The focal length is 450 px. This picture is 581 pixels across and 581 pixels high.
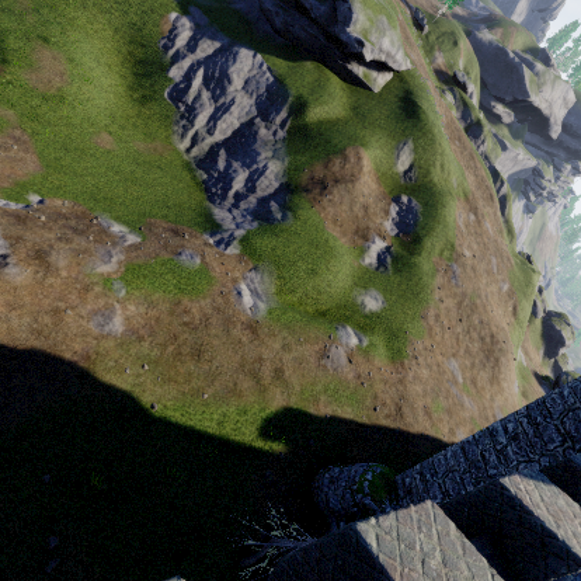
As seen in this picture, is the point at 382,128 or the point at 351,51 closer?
the point at 351,51

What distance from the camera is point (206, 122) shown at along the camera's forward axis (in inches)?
1507

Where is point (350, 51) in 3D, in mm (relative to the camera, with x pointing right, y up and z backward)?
(5528, 21685, -40057)

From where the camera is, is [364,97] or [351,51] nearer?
[351,51]

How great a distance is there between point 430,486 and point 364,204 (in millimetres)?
26066

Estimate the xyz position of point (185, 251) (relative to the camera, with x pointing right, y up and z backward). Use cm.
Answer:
(-583, 222, -2610)

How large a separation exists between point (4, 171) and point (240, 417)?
17721 mm

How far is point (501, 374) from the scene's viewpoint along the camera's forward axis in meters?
35.3

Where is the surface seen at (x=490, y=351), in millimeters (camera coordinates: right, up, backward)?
(16400, -4962, -35471)

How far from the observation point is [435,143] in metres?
44.2

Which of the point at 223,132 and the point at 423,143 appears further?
the point at 423,143

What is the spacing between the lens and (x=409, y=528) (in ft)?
14.1

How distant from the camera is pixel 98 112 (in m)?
33.4

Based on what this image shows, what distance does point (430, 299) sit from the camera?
3472cm

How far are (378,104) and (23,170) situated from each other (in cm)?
3207

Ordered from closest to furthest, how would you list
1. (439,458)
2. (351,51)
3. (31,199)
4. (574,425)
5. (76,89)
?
(574,425) < (439,458) < (31,199) < (76,89) < (351,51)

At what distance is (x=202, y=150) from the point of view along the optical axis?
3736 centimetres

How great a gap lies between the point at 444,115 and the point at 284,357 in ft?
123

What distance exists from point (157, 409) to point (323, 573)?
15.2m

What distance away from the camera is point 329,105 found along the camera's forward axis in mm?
40804

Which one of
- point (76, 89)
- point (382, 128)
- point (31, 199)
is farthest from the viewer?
point (382, 128)

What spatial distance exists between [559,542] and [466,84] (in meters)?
69.4

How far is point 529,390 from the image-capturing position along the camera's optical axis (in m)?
43.0
